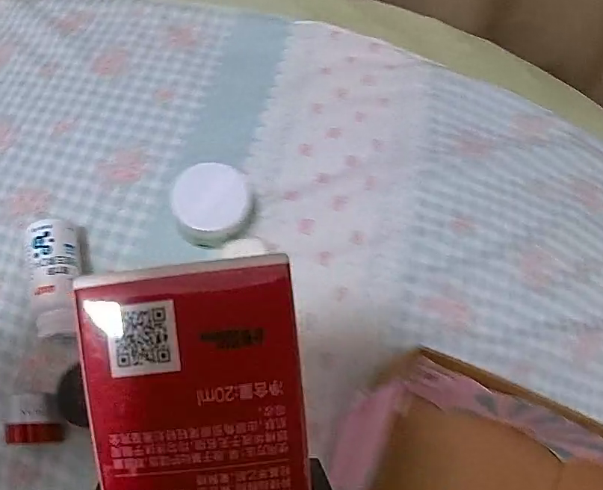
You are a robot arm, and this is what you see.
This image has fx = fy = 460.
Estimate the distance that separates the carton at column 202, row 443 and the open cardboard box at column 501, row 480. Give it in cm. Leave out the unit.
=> 37.1
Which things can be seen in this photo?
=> Red box, white-lidded jar, small bottle, red-and-white container, open cardboard box, patterned cloth
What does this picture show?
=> A red box with a QR code is in the foreground above a patterned cloth, with small containers and an open cardboard box nearby.
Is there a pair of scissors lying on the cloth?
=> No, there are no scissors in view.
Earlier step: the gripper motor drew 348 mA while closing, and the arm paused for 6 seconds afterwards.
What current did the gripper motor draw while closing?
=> 348 mA
